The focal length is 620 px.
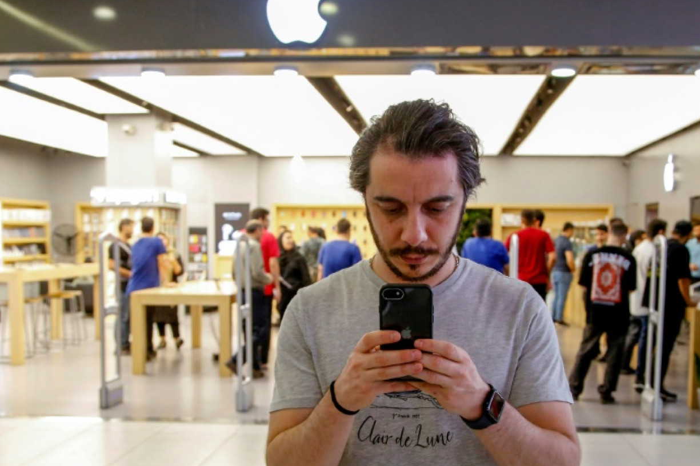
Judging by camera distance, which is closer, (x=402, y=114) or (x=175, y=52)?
(x=402, y=114)

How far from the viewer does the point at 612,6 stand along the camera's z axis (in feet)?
13.0

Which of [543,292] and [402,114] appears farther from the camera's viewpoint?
[543,292]

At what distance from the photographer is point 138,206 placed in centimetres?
961

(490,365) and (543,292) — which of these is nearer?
(490,365)

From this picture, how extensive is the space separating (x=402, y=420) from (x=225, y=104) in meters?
7.78

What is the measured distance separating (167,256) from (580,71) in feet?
15.6

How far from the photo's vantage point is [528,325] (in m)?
1.12

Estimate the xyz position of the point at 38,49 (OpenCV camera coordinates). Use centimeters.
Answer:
(-216, -127, 427)

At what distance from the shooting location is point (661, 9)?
3945 millimetres

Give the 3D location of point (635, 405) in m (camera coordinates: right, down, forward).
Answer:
(2.34, 1.42, 5.12)

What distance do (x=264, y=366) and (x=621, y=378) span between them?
3644 millimetres

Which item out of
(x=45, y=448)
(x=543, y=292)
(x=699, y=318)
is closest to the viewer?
(x=45, y=448)

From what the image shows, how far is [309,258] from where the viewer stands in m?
9.04

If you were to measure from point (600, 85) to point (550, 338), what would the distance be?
6.73 metres

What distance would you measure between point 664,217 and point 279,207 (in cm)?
762

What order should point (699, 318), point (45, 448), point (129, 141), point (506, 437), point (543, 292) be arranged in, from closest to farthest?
1. point (506, 437)
2. point (45, 448)
3. point (699, 318)
4. point (543, 292)
5. point (129, 141)

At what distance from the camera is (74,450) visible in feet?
12.9

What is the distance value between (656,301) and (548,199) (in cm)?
809

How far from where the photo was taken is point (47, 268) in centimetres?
765

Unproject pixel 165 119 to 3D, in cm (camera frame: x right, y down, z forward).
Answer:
(-291, -179, 973)

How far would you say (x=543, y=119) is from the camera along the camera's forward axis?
30.0 ft

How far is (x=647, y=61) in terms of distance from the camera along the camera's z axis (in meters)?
4.20
